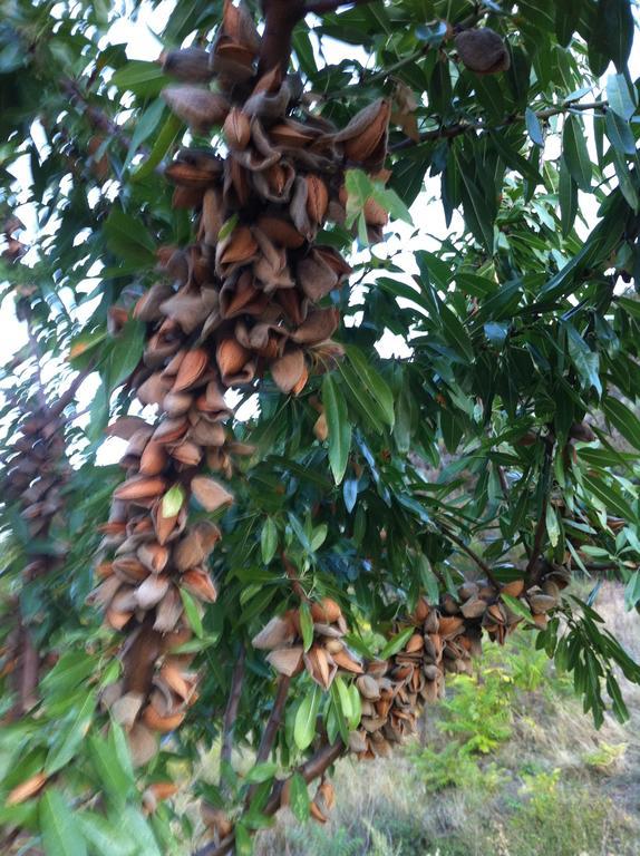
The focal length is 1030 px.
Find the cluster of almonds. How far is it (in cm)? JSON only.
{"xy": [414, 661], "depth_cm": 99.7}
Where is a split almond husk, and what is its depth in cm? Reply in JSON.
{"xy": [196, 106], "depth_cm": 55.5}
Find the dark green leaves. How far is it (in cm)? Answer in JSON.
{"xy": [337, 427], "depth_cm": 68.7}
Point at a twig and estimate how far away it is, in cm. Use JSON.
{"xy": [501, 126], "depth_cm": 73.1}
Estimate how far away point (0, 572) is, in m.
0.75
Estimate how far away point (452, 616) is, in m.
1.05
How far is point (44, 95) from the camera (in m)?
0.67
